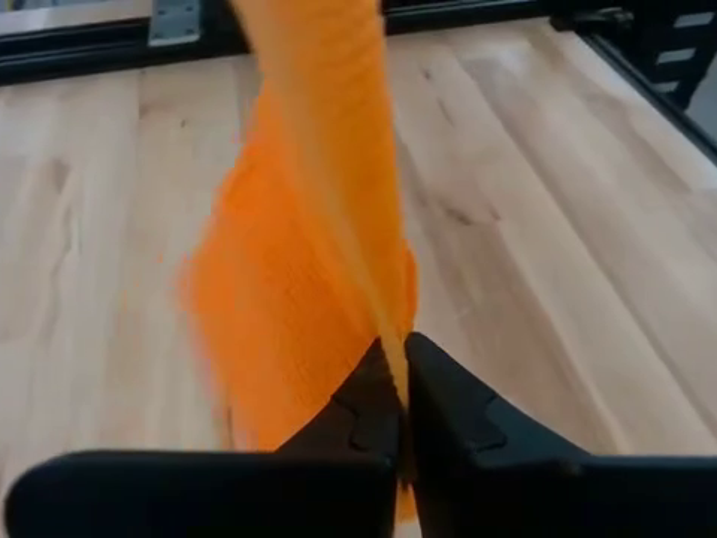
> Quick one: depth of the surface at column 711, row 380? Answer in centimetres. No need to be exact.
Approximately 26 cm.
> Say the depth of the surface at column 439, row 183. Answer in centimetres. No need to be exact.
Approximately 37 cm.
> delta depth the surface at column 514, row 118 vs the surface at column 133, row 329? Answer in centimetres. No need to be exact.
Approximately 13 cm.
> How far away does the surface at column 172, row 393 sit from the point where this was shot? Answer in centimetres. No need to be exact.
Approximately 27 cm.
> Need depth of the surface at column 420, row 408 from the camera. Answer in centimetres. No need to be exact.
Approximately 8 cm.
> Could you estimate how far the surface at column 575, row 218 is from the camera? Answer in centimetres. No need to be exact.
Approximately 34 cm.
